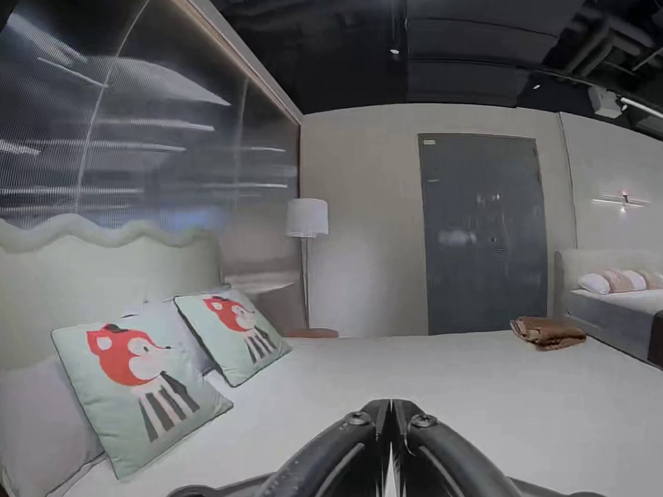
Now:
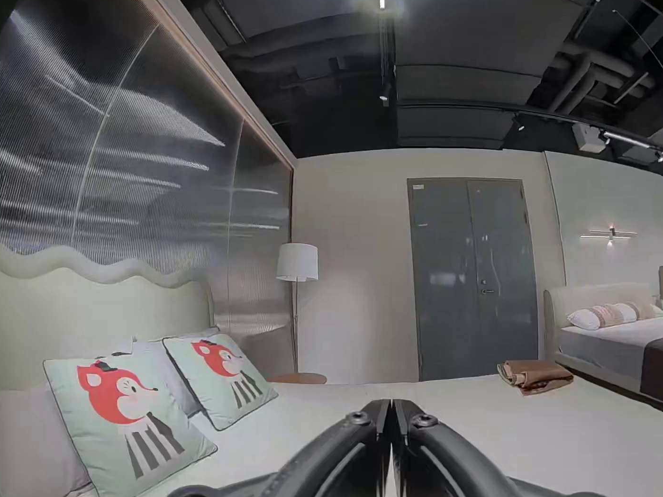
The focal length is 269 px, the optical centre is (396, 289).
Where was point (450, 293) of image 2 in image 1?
[461, 251]
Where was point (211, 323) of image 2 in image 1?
[222, 280]
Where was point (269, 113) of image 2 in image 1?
[273, 71]
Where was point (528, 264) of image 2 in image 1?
[539, 224]
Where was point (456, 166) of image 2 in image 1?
[468, 122]
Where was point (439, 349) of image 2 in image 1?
[449, 307]
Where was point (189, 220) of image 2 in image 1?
[196, 179]
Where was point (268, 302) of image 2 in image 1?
[278, 259]
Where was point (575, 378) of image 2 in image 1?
[587, 338]
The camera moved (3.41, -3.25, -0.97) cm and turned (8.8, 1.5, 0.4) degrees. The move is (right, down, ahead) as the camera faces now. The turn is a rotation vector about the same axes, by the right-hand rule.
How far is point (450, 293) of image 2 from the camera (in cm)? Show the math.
In image 1: (461, 251)
Lens distortion: small
Corrected for the turn = (461, 251) rotated by (-8.8, -1.5, -0.4) degrees = (453, 292)
Disparity in x = 453 - 450 = 3 px, too small to triangulate
Depth ≈ 293.7 cm
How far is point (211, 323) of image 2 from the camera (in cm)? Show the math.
In image 1: (222, 280)
Lens distortion: too large to triangulate
Depth ≈ 136.0 cm
